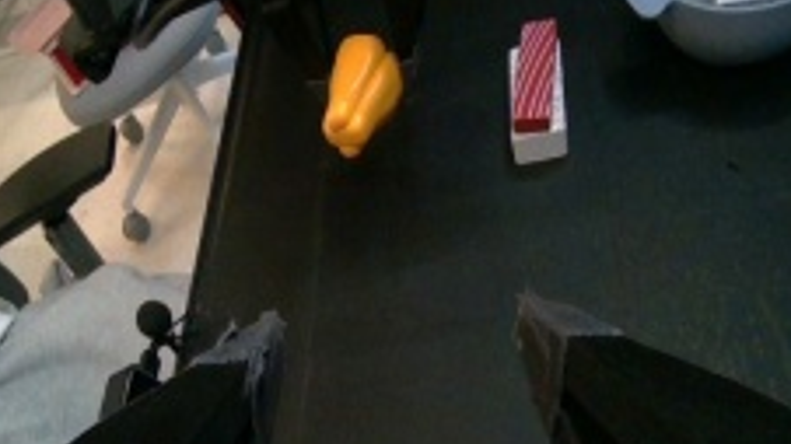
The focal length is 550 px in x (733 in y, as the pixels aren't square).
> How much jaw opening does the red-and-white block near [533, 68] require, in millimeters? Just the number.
32
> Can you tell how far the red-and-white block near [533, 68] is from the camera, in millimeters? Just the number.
372
